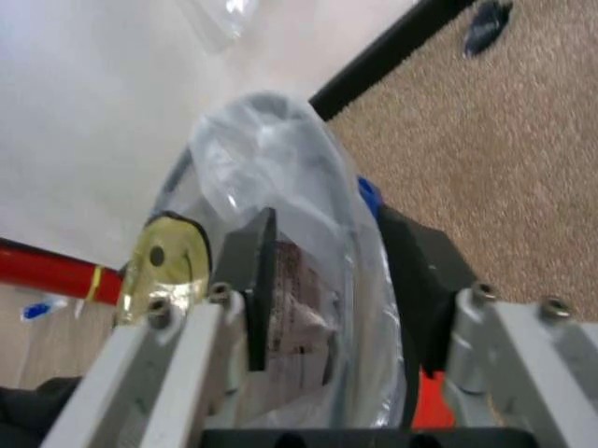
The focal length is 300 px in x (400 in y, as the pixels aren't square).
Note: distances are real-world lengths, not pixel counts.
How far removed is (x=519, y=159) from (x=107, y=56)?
0.512 m

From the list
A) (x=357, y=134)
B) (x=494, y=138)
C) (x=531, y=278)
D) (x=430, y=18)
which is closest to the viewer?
(x=531, y=278)

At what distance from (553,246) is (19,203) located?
85.3 centimetres

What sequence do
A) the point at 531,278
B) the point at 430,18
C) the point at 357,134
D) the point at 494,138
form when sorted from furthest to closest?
the point at 357,134
the point at 430,18
the point at 494,138
the point at 531,278

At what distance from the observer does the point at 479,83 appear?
369 millimetres

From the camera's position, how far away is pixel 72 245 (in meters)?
0.735

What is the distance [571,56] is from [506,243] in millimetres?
162

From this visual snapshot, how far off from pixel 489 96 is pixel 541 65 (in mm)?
52

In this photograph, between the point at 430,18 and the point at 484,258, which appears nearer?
the point at 484,258

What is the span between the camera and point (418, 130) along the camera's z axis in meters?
0.409

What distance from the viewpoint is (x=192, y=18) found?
31.3cm

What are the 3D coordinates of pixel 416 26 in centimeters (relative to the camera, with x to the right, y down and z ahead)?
(16.2, -20.2, 40.7)

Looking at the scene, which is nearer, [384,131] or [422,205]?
[422,205]

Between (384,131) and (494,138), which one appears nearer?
(494,138)

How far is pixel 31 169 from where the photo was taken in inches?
21.01

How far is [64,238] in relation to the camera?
706 mm

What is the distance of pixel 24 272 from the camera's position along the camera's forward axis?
74.0 centimetres

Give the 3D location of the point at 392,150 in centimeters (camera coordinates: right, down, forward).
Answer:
(13.6, -8.0, 42.8)

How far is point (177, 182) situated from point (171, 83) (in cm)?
24.5

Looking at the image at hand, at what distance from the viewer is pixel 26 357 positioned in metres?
1.295

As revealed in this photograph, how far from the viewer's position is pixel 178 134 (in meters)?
0.514

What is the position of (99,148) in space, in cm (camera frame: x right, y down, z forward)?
(-33.8, -10.0, 51.7)

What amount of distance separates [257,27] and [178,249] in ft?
0.836
